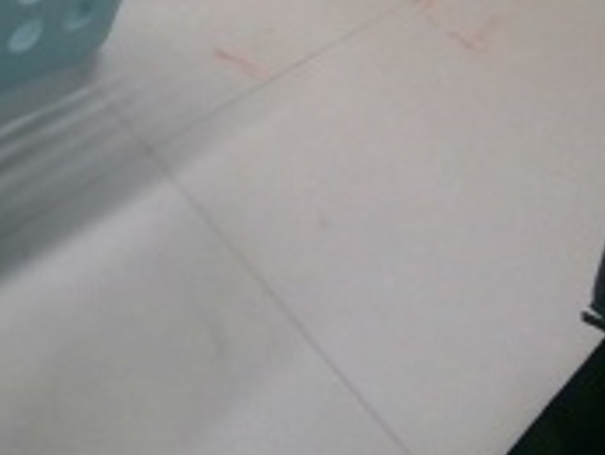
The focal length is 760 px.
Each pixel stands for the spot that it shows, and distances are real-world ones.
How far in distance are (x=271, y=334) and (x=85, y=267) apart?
4.4cm

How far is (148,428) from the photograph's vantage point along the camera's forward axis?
148mm

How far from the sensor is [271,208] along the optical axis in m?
0.187

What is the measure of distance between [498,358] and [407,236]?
3.6 cm

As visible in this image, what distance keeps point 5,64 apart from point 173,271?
0.060 m

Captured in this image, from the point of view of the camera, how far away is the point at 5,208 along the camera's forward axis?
158 millimetres

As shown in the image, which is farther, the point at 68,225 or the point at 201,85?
the point at 201,85

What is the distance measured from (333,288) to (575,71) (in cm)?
12.8

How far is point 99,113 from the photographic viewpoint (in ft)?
0.589

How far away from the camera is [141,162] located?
17.8 centimetres

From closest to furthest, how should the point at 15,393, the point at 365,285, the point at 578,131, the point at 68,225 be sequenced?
the point at 15,393 → the point at 68,225 → the point at 365,285 → the point at 578,131

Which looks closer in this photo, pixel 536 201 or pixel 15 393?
pixel 15 393

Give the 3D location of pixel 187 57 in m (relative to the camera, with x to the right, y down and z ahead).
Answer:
(-0.031, -0.045, 0.199)

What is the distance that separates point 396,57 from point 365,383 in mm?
103

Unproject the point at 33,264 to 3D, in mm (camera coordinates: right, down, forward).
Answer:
(-57, 8, 154)

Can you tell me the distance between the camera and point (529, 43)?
0.850 feet

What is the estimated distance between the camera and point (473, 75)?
0.240 metres

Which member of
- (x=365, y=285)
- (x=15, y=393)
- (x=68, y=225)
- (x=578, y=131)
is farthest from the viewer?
(x=578, y=131)

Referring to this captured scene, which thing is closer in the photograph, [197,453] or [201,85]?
[197,453]

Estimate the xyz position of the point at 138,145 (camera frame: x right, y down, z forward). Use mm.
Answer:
(-40, -20, 179)

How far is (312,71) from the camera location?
0.705 ft

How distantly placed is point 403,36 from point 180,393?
135 millimetres

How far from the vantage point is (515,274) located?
20.7cm
